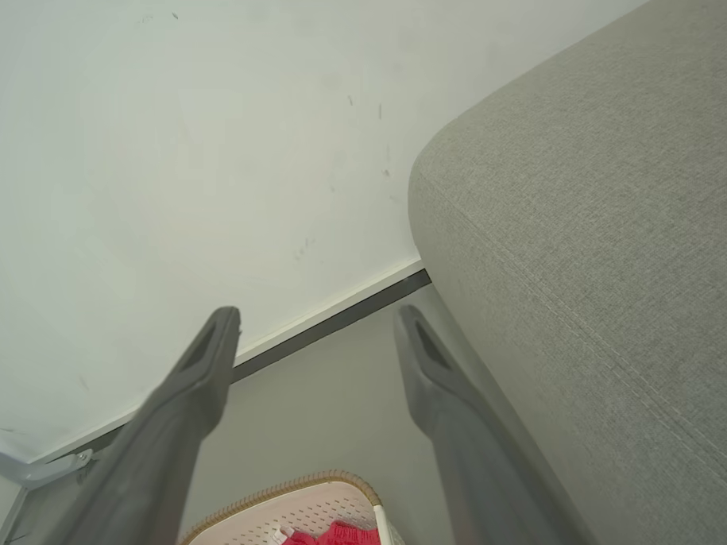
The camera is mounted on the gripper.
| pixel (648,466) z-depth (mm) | 196 |
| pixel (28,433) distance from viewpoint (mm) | 816 |
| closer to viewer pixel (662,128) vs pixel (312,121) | pixel (662,128) |
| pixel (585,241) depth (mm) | 264 |
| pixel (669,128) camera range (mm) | 278 |
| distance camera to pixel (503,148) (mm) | 379 |
